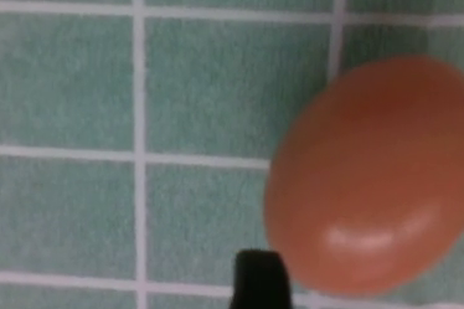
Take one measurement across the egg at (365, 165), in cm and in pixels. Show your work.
Physical size ≈ 4.6 cm
Edges: (302, 112), (456, 241)
Size in the image = √((456 - 302)² + (241 - 112)²) = 201 px
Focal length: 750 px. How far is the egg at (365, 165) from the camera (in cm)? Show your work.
Depth = focal length · physical size / size in the image = 750 · 4.6 / 201 = 17.2 cm
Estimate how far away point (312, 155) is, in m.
0.176
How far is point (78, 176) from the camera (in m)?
0.232
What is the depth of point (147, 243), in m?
0.238
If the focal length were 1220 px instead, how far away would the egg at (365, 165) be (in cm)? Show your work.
Depth = focal length · physical size / size in the image = 1220 · 4.6 / 201 = 27.9 cm
